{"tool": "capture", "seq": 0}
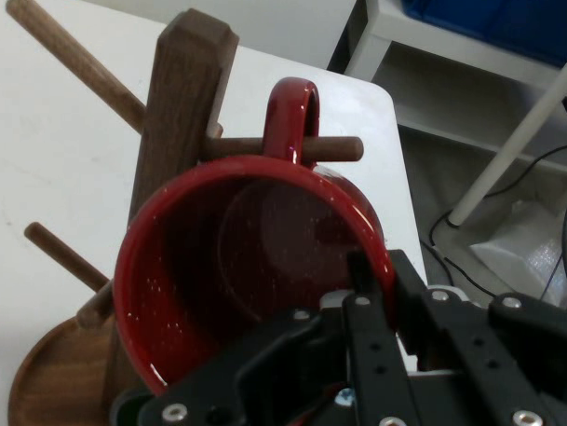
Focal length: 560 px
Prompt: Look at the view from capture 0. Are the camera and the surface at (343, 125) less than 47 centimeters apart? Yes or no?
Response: No.

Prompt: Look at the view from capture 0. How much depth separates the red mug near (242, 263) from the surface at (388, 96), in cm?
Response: 51.6

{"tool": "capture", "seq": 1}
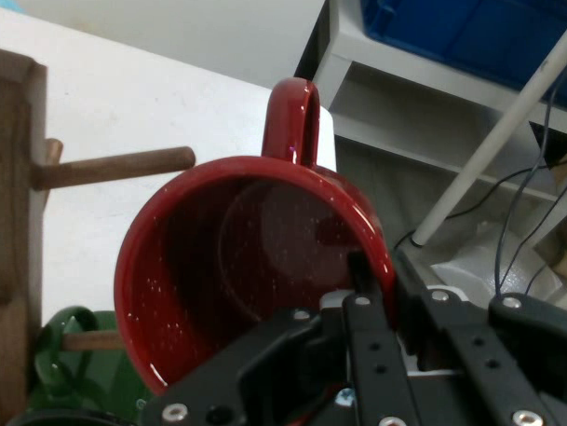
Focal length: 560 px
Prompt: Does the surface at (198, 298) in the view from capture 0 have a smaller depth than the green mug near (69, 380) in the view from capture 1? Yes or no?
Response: Yes.

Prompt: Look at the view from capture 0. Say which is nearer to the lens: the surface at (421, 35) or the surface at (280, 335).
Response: surface at (280, 335)

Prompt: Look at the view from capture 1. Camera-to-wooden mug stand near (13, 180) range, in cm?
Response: 22.1

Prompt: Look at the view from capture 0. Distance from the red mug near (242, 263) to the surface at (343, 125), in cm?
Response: 47.1

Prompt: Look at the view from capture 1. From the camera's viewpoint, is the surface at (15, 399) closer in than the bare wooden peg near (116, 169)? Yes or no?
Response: No.

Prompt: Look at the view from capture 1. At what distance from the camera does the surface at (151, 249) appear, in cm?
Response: 20.8

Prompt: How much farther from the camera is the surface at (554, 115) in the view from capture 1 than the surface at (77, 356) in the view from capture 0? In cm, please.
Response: 82.5

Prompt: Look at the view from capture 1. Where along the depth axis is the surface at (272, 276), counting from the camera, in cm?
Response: 25.2

